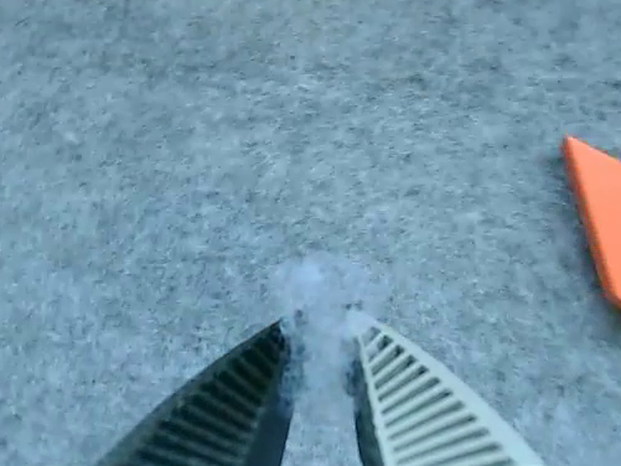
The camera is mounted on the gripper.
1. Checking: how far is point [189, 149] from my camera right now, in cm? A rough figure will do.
20 centimetres
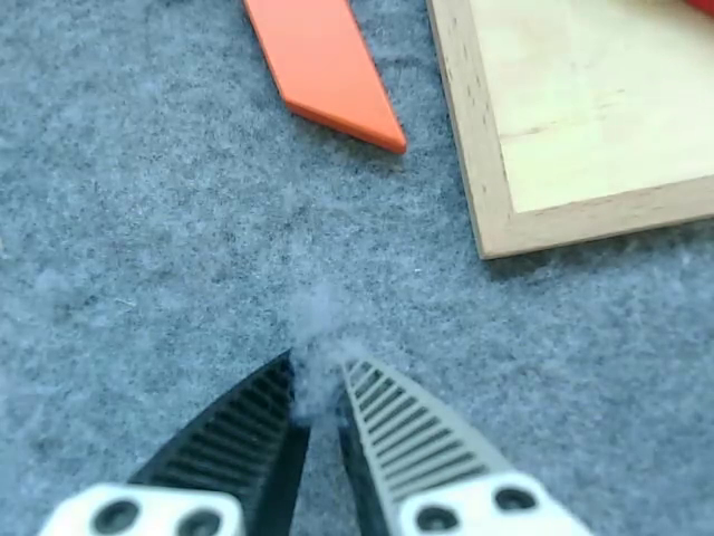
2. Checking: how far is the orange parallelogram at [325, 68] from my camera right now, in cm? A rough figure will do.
13 centimetres
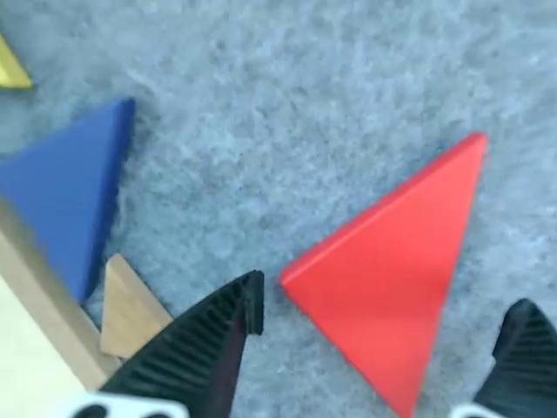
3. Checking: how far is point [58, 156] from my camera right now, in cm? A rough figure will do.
11 centimetres
